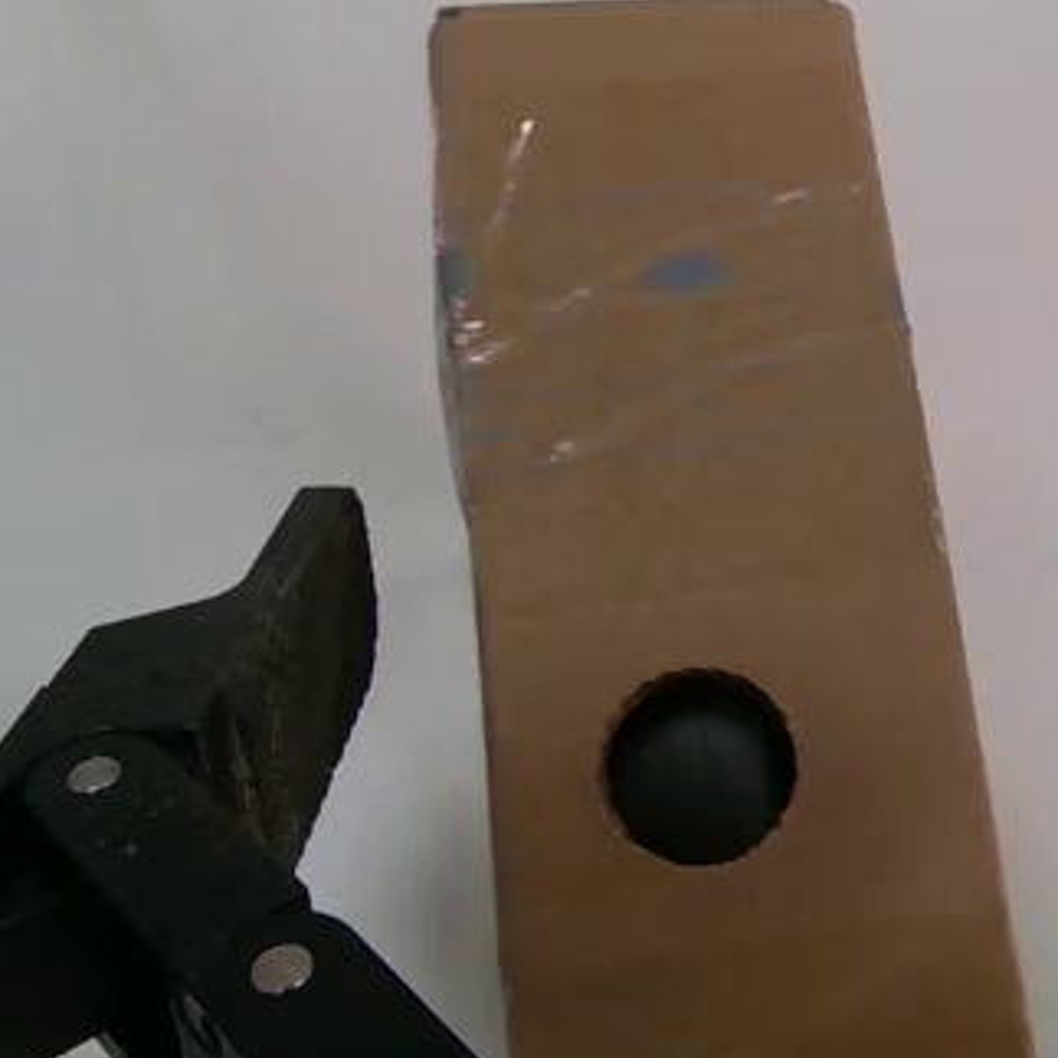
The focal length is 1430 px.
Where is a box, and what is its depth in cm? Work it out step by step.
Position in the image: (705, 542)
Opposite edges: (473, 578), (942, 532)
Span in the image = sqrt((942 - 473)^2 + (578 - 532)^2) = 471 px
Real span: about 4.8 cm
Depth = focal length * real span / span in the image = 1430 * 4.8 / 471 = 14.6 cm
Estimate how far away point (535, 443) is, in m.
0.147
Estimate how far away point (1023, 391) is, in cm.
37.6
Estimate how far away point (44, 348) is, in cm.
36.2
